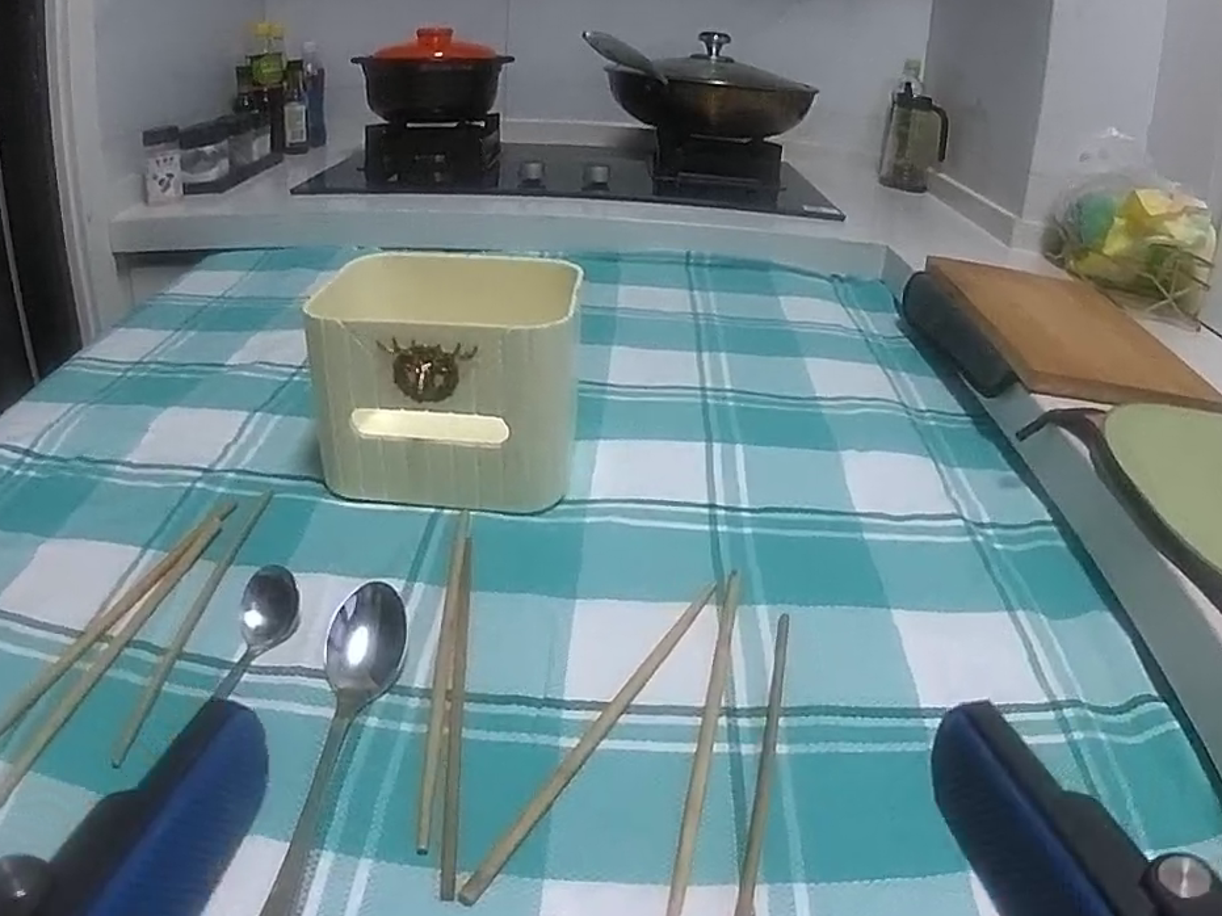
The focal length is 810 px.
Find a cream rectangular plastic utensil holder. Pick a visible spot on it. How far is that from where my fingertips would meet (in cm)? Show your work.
Where the fingertips would meet: at (602, 688), depth ≈ 12.9 cm
Cream rectangular plastic utensil holder: at (439, 354), depth ≈ 44.4 cm
Forward = object depth − fingertip depth = 44.4 − 12.9 = 31.5 cm
Right of the fingertips ≈ -8.9 cm
Down from the fingertips ≈ -9.9 cm
Total distance = √(forward² + right² + down²) = √(31.5² + (-8.9)² + (-9.9)²) = 34.2 cm
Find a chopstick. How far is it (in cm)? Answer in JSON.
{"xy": [643, 673], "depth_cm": 38.6}
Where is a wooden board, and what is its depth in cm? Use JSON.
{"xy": [1058, 331], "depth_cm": 63.2}
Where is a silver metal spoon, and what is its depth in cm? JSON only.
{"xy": [365, 638], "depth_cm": 36.7}
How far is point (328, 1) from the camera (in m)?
1.28
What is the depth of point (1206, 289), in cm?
75.6
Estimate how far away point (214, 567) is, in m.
0.43
